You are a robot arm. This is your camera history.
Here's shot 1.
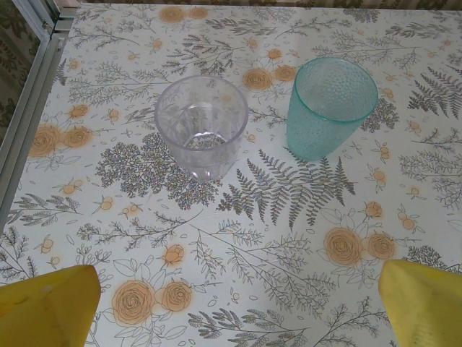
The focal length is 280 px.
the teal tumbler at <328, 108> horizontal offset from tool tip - 10 centimeters right
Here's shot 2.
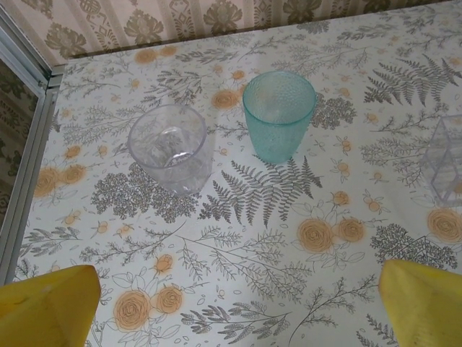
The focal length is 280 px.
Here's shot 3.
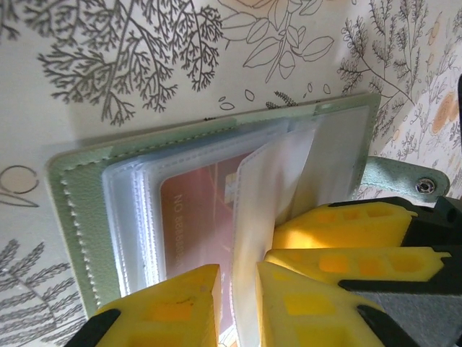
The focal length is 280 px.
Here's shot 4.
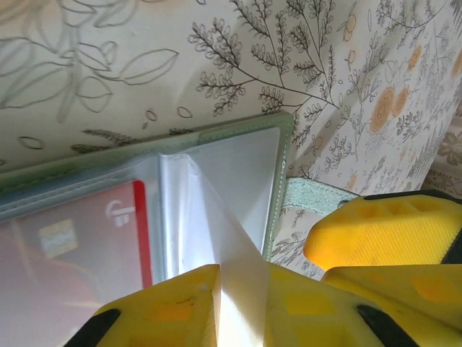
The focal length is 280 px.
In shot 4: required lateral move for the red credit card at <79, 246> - left
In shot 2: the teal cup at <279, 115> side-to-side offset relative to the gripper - 6 centimeters right
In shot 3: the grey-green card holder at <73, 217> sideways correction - 5 centimeters left
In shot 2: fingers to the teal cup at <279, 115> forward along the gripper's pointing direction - 29 centimeters
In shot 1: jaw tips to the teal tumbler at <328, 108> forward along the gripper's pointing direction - 25 centimeters
